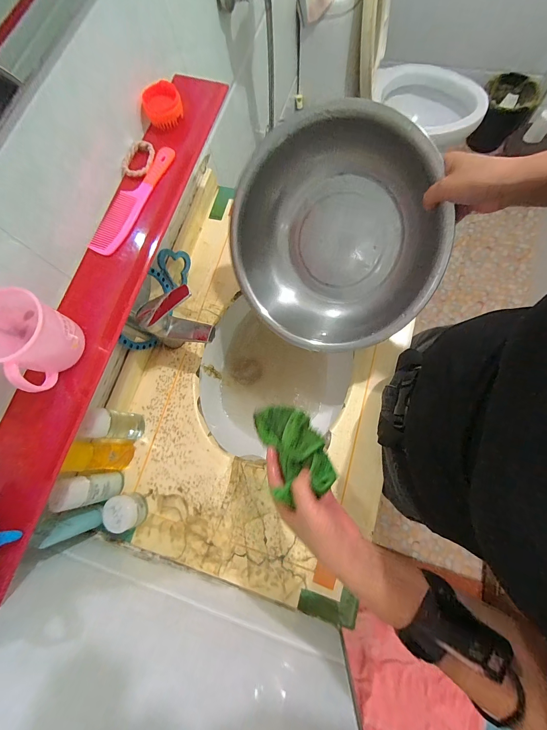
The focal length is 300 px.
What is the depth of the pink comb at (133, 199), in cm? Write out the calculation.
Edge pixels: (164, 146), (99, 254)
Actual size parallel to the image plane ≈ 18.9 cm
Size in pixels = √((164 − 99)² + (254 − 146)²) = 126 px
Depth = focal length × actual size / size in pixels = 300 × 18.9 / 126 = 45.0 cm
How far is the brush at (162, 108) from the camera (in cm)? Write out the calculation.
Edge pixels: (162, 79), (162, 130)
Actual size parallel to the image plane ≈ 8.1 cm
Size in pixels = 130 − 79 = 51 px
Depth = focal length × actual size / size in pixels = 300 × 8.1 / 51 = 47.6 cm
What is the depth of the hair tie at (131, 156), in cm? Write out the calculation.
Edge pixels: (148, 141), (129, 177)
Actual size parallel to the image plane ≈ 6.2 cm
Size in pixels = √((148 − 129)² + (177 − 141)²) = 41 px
Depth = focal length × actual size / size in pixels = 300 × 6.2 / 41 = 45.4 cm
